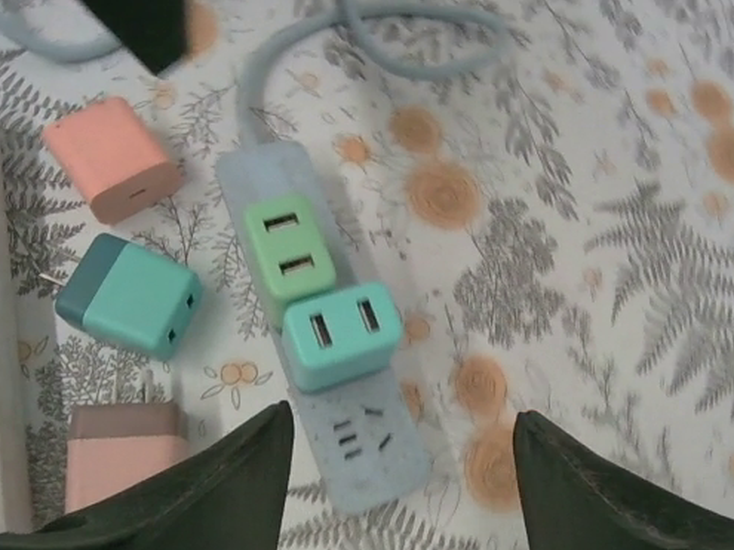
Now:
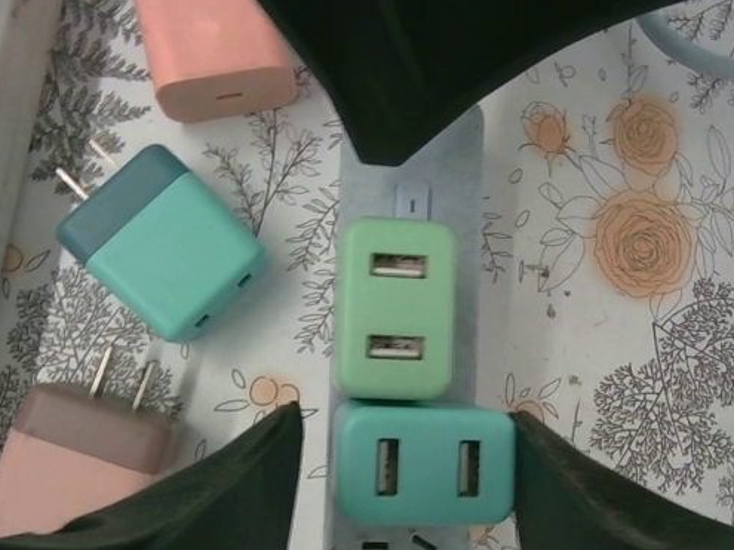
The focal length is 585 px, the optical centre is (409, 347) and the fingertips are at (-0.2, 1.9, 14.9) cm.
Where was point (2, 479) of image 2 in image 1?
[74, 473]
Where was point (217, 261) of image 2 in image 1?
[168, 289]
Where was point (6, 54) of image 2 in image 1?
out of view
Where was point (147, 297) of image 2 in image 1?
[130, 325]
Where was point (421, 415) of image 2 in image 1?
[328, 296]
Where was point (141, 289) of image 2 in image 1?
[125, 321]
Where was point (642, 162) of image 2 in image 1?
[422, 146]
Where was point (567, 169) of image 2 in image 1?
[375, 167]
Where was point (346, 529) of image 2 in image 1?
[319, 420]
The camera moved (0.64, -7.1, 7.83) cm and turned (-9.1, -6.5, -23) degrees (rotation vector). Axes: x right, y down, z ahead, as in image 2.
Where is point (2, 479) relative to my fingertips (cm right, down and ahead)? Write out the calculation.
In image 1: (74, 473)
Lens distortion: small
Corrected for the turn = (74, 473) rotated by (9.1, 6.5, 23) degrees = (154, 257)
Parallax in y = 257 - 479 = -222 px
Pixels from centre = 257 - 347 = -90 px
Depth = (focal length × move down - pixels from centre × move ahead) / parallax = (585 × (-7.1) - (-90) × 7.83) / (-222) = (-4153.5 - (-704.7)) / (-222) = -3448.8 / (-222) = 15.5 cm
Right of the camera = (x - centre x) × depth / focal length = (2 - 409) × 15.5 / 585 = -10.8 cm
Down from the camera = (y - centre y) × depth / focal length = (479 - 347) × 15.5 / 585 = 3.5 cm
Offset = (right, down, depth) - fingertips = (-10.8, 3.5, 15.5) - (-0.2, 1.9, 14.9) = (-10.6, 1.6, 0.6) cm
Between the fingers? no
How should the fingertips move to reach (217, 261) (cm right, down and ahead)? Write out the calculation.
In image 1: (168, 289)
Lens distortion: small
Corrected for the turn = (168, 289) rotated by (9.1, 6.5, 23) degrees = (293, 121)
Parallax in y = 121 - 261 = -140 px
Pixels from centre = 121 - 347 = -226 px
Depth = (focal length × move down - pixels from centre × move ahead) / parallax = (585 × (-7.1) - (-226) × 7.83) / (-140) = (-4153.5 - (-1769.58)) / (-140) = -2383.92 / (-140) = 17.0 cm
Right of the camera = (x - centre x) × depth / focal length = (217 - 409) × 17.0 / 585 = -5.6 cm
Down from the camera = (y - centre y) × depth / focal length = (261 - 347) × 17.0 / 585 = -2.5 cm
Offset = (right, down, depth) - fingertips = (-5.6, -2.5, 17.0) - (-0.2, 1.9, 14.9) = (-5.4, -4.4, 2.1) cm
Between the fingers? no
